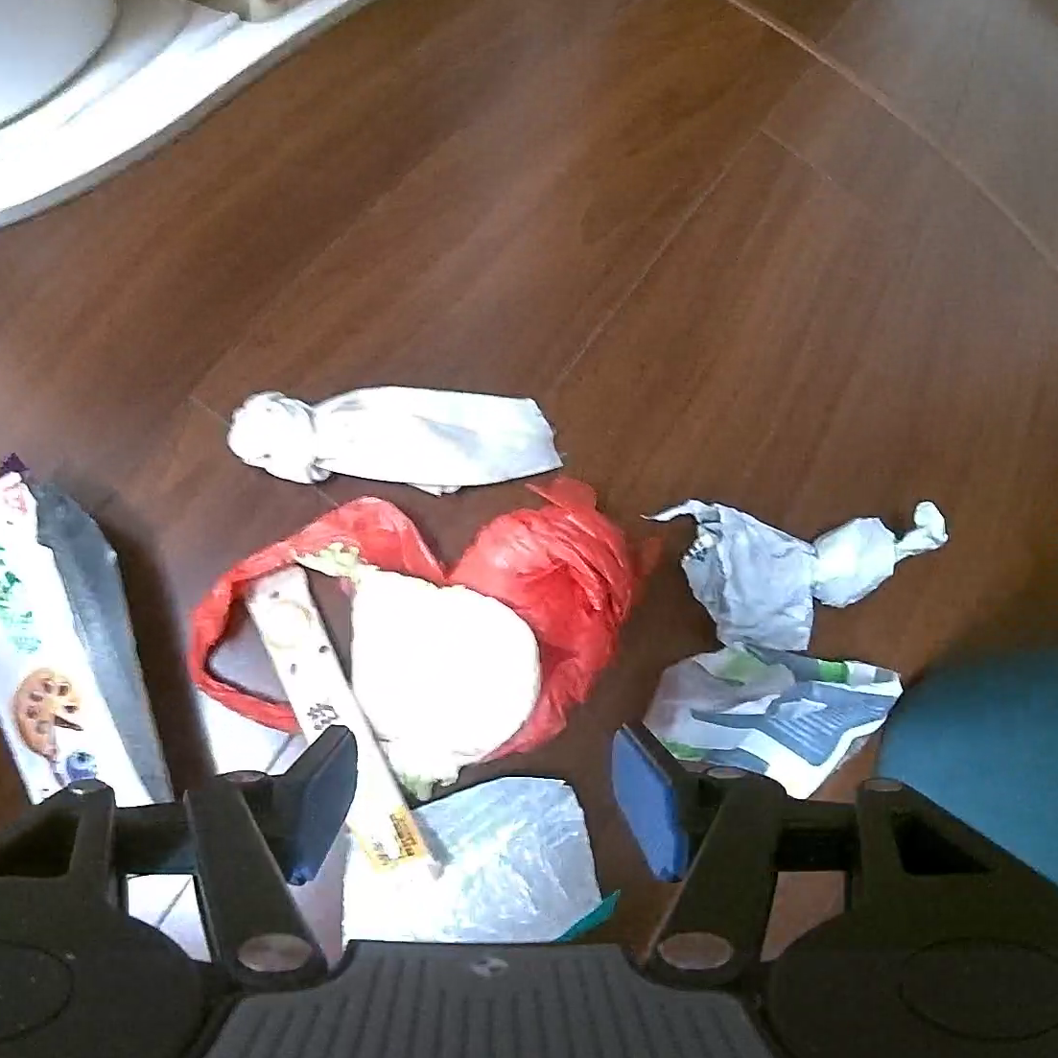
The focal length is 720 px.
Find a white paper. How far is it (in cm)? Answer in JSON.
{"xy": [427, 438], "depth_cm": 33.3}
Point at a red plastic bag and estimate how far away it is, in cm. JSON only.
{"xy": [560, 564], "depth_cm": 29.8}
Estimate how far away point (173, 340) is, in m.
0.331
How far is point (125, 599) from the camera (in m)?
0.279
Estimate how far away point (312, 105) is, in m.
0.381
